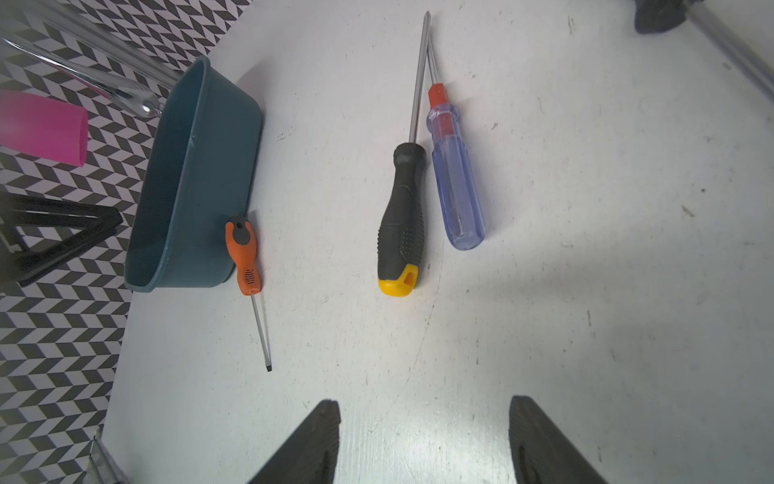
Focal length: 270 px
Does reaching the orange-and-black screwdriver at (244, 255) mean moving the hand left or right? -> Left.
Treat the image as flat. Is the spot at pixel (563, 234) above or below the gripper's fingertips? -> Above.
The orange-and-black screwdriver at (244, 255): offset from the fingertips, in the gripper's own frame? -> 163 mm to the left / 34 mm down / 173 mm forward.
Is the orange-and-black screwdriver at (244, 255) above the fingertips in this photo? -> Yes.
